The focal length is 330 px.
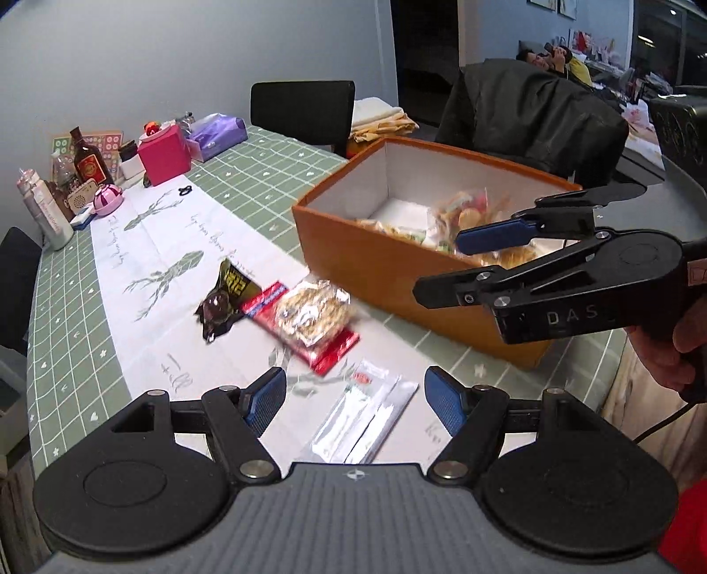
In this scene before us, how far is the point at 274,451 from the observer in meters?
0.28

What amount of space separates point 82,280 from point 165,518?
0.71 meters

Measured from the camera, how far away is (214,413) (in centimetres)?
8.5

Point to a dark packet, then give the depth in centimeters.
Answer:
[226,296], 38.9 centimeters

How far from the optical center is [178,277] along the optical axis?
0.47 metres

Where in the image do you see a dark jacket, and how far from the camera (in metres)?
[530, 115], 0.614 metres

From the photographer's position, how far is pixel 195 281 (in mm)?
455

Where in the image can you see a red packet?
(329, 356)

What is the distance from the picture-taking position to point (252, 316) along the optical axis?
0.39m

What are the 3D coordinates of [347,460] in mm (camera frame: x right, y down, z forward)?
(-6, 151, 274)

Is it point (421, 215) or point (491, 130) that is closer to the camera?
point (421, 215)

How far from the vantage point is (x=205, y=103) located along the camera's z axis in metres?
0.92

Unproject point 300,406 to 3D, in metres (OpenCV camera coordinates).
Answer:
(-0.054, 0.112, 0.315)

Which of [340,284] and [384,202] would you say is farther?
[384,202]

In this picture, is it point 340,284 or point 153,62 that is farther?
point 153,62

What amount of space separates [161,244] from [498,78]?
0.87 meters

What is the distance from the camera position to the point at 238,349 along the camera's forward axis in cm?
36.8

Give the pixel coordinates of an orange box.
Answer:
[380,274]

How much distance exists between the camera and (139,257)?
521 mm

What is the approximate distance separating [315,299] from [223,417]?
0.28m

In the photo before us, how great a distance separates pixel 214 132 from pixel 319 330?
708 mm
